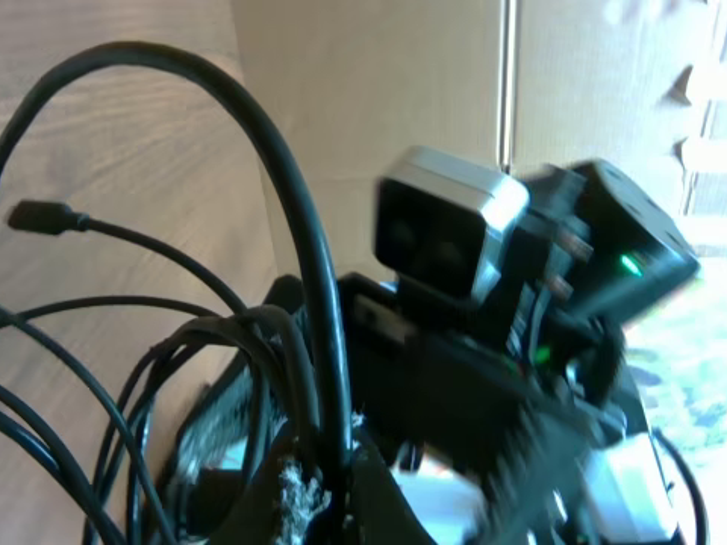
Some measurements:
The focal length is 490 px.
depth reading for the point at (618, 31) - 30.6 inches.
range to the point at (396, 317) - 7.9 inches.
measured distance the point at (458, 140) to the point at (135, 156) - 22.1 inches.
